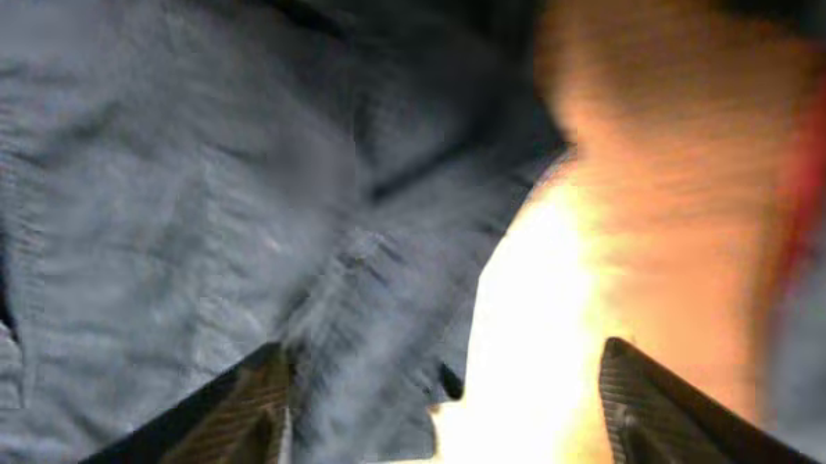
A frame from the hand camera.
the cloth seen at column 282, row 143 forward distance from tips along the gripper's axis: 7 centimeters
jaw alignment to the cloth seen at column 282, row 143: Left: 5 centimeters, then up: 3 centimeters
